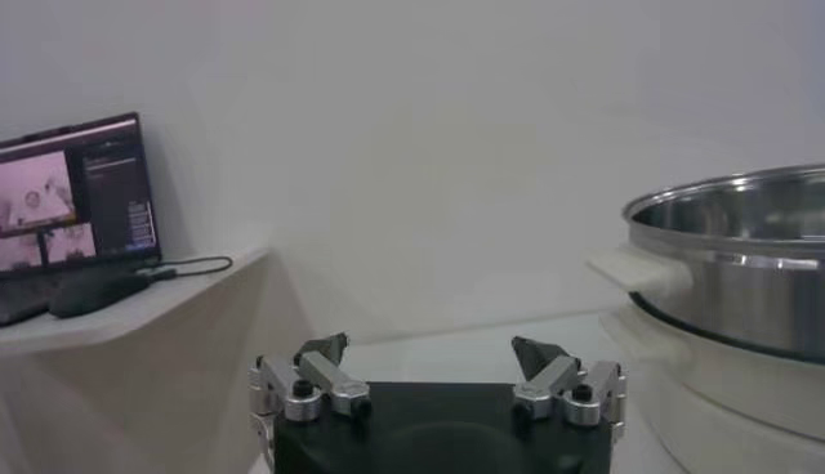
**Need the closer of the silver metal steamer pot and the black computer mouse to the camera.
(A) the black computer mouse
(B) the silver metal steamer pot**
(B) the silver metal steamer pot

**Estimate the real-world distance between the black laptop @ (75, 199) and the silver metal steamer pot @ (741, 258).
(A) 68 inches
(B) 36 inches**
(B) 36 inches

